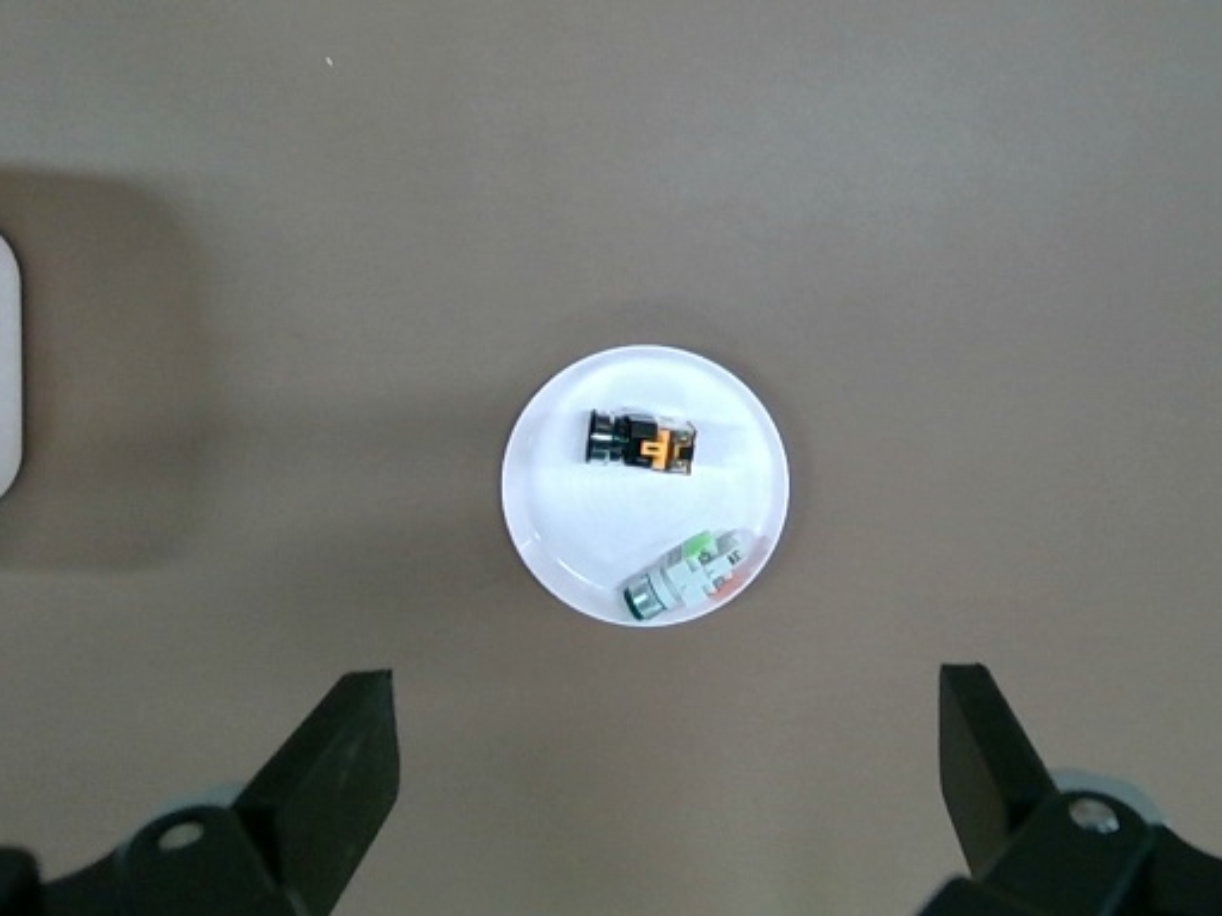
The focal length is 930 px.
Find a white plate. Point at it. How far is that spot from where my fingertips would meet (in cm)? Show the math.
Where the fingertips would meet: pixel (666, 685), depth ≈ 16.4 cm
White plate: pixel (591, 524), depth ≈ 61.2 cm
Forward = object depth − fingertip depth = 61.2 − 16.4 = 44.8 cm
Right of the fingertips ≈ -7.9 cm
Down from the fingertips ≈ 5.7 cm
Straight-line distance = √(forward² + right² + down²) = √(44.8² + (-7.9)² + 5.7²) = 45.8 cm
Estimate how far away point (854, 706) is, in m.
0.631
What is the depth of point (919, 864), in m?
0.644
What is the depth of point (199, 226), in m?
0.587
